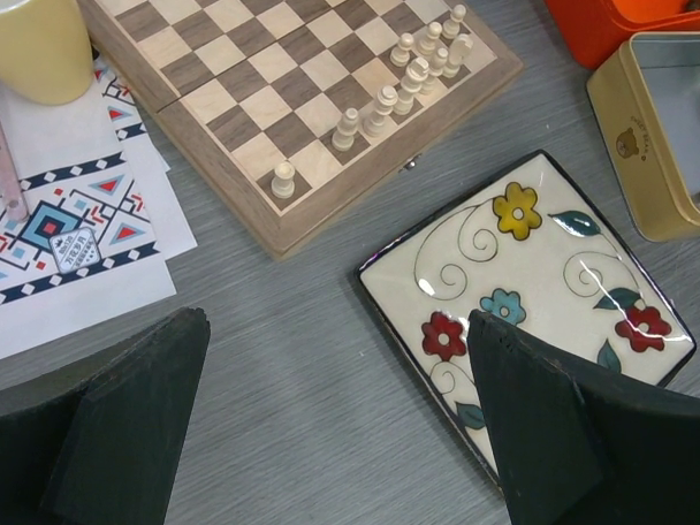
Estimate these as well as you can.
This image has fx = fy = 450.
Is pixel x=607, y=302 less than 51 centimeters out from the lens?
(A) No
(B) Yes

B

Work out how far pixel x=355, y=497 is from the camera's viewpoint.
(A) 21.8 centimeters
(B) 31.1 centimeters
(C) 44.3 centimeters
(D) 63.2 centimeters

B

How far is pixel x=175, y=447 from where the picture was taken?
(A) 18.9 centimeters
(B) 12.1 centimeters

B

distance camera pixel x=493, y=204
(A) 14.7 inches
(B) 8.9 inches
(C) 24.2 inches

A

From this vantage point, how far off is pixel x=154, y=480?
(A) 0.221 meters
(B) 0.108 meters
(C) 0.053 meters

B

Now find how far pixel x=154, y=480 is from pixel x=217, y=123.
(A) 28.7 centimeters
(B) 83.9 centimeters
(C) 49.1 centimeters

A

